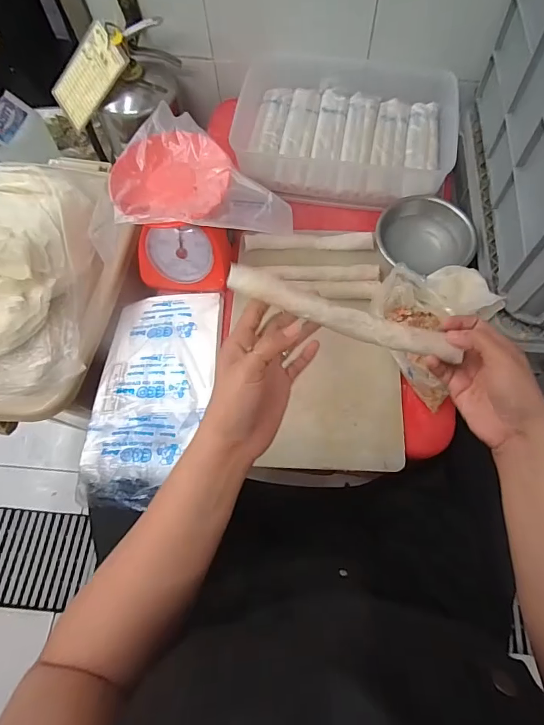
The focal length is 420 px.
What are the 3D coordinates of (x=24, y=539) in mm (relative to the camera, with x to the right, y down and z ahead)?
(-664, 474, 1222)

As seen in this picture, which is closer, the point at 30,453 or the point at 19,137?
the point at 19,137

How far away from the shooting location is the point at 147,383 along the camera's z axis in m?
0.628

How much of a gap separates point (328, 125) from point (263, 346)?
610 millimetres

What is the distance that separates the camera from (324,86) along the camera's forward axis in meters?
0.780

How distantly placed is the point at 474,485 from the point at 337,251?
411mm

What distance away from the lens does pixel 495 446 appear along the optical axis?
38.3cm

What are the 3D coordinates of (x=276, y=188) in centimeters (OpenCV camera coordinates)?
(0.9, -31.0, 71.8)

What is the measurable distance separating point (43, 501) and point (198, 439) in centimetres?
110.4

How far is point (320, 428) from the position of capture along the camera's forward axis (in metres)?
0.591

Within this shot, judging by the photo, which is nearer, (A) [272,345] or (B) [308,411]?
(A) [272,345]

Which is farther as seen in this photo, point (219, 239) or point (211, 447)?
point (219, 239)

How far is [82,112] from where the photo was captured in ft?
2.577

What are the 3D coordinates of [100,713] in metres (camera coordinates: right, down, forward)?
(-0.122, 0.251, 0.332)

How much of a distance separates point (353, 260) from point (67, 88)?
640mm

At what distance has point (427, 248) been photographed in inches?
26.77

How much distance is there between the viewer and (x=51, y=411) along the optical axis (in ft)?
2.146

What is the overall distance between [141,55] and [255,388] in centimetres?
74.6

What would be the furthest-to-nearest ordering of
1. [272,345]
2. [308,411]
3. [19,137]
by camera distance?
[19,137] → [308,411] → [272,345]

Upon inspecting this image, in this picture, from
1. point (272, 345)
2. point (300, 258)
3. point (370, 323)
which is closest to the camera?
point (272, 345)

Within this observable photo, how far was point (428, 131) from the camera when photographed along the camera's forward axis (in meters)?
0.739

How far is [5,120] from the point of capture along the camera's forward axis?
0.958 m

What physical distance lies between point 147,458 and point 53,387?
185 mm
